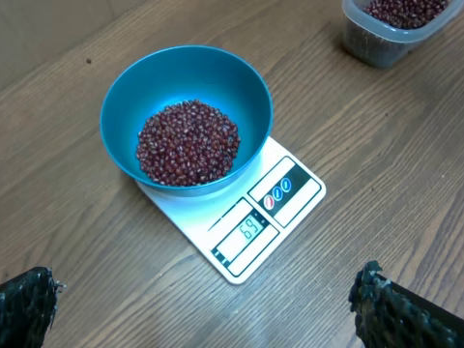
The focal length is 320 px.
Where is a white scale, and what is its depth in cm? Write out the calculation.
Position in the image: (236, 221)
Opposite edges: (187, 236), (278, 145)
Span in the image = √((278 - 187)² + (236 - 145)²) = 129 px
True span ≈ 14.9 cm
Distance from the camera = focal length · true span / span in the image = 320 · 14.9 / 129 = 37.0 cm
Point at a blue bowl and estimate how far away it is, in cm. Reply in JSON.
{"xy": [186, 72], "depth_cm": 35.9}
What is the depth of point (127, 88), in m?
0.334
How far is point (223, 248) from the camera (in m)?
0.326
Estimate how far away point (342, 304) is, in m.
0.313
